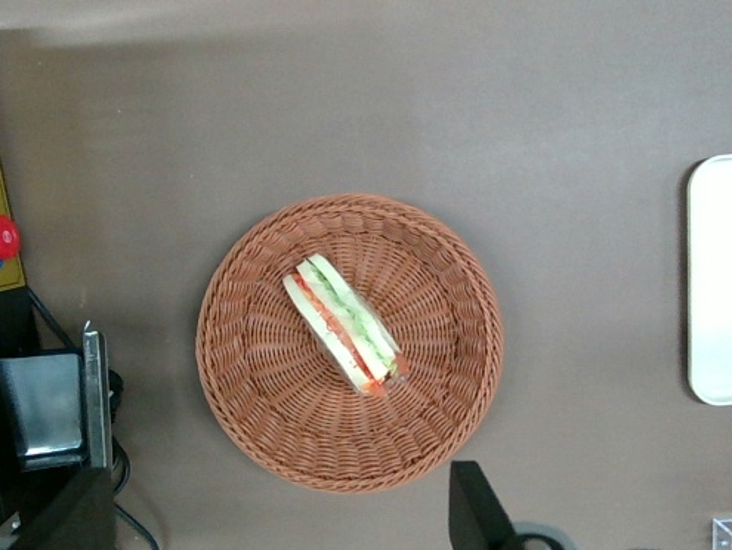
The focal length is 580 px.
the bread at (345, 324) z distance from camera (centimeters): 50.5
the bread at (345, 324) / the basket at (255, 405) distance (centimeters): 15.3
straight-line distance the surface at (510, 445) to the surface at (589, 334) (centimeters): 14.6
line length the surface at (265, 331) to the surface at (232, 290) (centimeters): 6.2
dist the surface at (226, 139) to the surface at (438, 320) (centimeters): 28.1
the basket at (255, 405) range from camera (centimeters): 58.4
